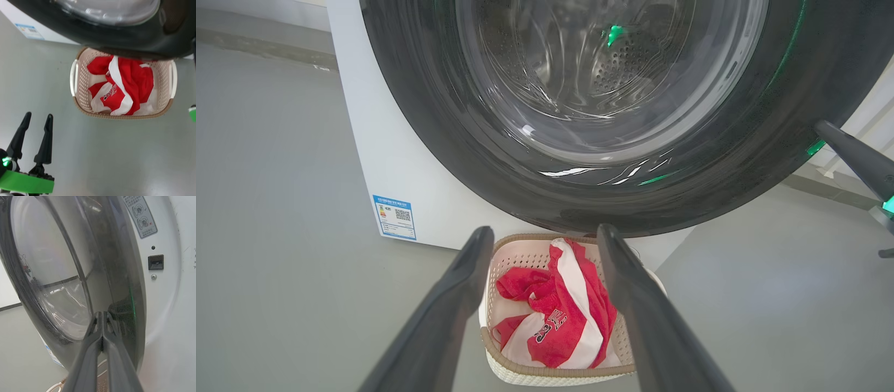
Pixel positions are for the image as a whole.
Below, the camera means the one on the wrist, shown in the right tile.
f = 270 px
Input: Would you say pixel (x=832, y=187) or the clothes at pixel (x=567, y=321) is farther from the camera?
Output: Pixel (x=832, y=187) is further.
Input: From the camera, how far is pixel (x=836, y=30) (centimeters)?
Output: The depth is 23 cm.
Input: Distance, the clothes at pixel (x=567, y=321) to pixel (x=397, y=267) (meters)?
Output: I get 0.37 m.
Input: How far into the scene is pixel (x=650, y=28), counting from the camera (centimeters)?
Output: 32 cm, roughly.
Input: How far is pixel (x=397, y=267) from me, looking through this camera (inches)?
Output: Its depth is about 21 in.
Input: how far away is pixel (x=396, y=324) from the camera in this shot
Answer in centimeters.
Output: Estimated at 47 cm.
